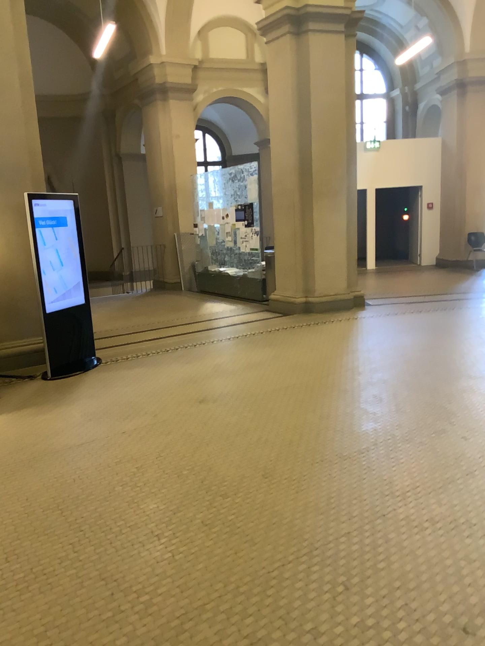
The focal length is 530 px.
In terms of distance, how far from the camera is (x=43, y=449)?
3641 millimetres

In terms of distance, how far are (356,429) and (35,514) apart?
210 cm

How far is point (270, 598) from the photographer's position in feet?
6.96

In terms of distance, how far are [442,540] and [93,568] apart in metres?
1.57

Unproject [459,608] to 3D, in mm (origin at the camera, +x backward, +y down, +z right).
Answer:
(-2020, 1107, 826)

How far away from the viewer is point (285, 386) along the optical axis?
470 centimetres

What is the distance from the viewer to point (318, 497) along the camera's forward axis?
2.84 meters

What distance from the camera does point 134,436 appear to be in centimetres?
377

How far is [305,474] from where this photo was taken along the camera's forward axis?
3.10 meters

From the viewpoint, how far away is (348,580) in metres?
2.19

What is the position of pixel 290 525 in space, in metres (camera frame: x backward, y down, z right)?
(-2.60, 1.02, 0.24)

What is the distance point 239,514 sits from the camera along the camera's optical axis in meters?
2.72

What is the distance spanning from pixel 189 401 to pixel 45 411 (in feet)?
3.85

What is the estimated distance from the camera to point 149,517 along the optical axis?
2.74 m

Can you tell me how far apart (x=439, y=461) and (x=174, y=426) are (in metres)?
1.83

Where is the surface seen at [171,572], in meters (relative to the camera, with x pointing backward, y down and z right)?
(-2.30, 1.11, -0.30)
